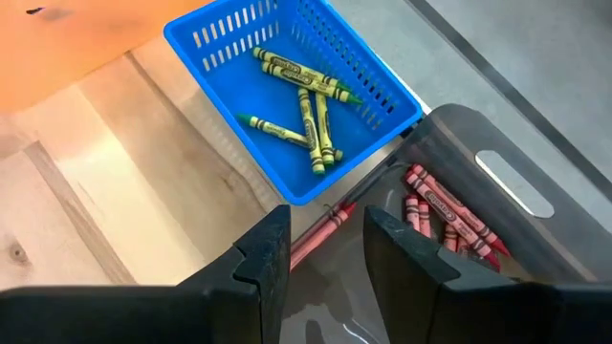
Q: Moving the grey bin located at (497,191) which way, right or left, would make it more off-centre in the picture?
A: Right.
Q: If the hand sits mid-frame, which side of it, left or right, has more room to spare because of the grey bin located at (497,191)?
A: Left.
